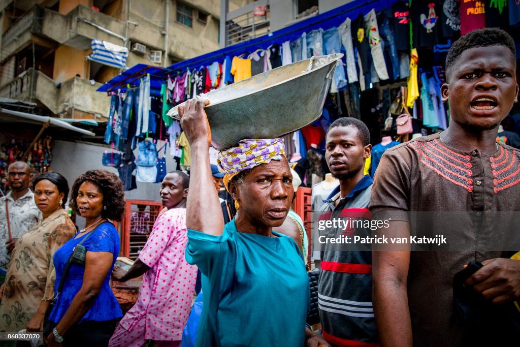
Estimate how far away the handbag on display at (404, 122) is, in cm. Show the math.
Endpoints: (404, 113), (404, 134)
True size ~ 31.5 cm
Size in pixels = 134 - 113 = 21 px
Focal length ~ 340 px
Depth = focal length * true size / size in pixels = 340 * 31.5 / 21 = 510.0 cm
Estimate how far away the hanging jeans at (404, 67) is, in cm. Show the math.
Endpoints: (404, 52), (404, 78)
True size ~ 37.8 cm
Size in pixels = 78 - 52 = 26 px
Depth = focal length * true size / size in pixels = 340 * 37.8 / 26 = 494.3 cm
